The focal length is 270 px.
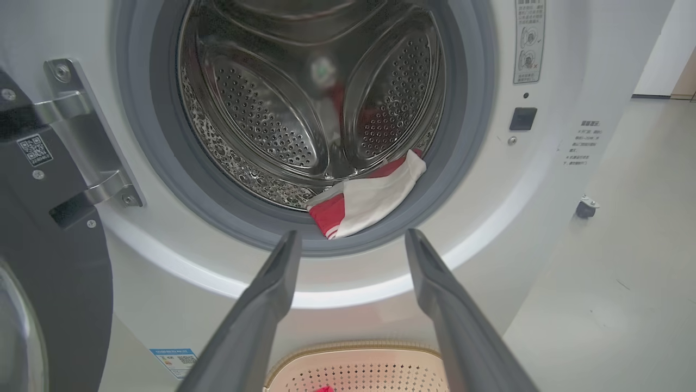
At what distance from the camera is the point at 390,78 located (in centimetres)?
53.6

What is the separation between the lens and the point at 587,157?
26.7cm

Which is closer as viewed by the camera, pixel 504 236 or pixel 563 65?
pixel 563 65

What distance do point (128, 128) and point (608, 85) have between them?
433 mm

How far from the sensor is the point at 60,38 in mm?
189

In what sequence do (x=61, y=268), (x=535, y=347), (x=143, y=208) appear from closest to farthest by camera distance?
(x=61, y=268), (x=143, y=208), (x=535, y=347)

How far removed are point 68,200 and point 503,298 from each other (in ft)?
1.720

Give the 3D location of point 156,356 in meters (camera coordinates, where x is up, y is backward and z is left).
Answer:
(-0.240, -0.419, 0.314)

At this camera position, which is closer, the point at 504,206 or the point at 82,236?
the point at 82,236

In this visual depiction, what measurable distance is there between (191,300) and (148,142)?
0.215 m

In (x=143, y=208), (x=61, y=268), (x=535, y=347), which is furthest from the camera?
(x=535, y=347)

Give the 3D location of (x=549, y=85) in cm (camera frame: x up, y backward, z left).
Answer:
(11.1, -23.3, -18.1)

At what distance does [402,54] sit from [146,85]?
0.442 m

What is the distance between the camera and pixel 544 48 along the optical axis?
0.219 m

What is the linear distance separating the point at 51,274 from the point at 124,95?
0.509ft

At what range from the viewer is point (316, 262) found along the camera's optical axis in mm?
348

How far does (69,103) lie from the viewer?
20.8 cm

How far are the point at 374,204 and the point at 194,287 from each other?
0.254 metres

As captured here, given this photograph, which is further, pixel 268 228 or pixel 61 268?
pixel 268 228

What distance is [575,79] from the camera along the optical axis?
22.2 centimetres

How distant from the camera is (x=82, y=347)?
0.216m

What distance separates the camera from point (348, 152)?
62.6 centimetres

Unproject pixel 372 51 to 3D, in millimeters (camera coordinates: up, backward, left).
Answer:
(296, -495, -43)
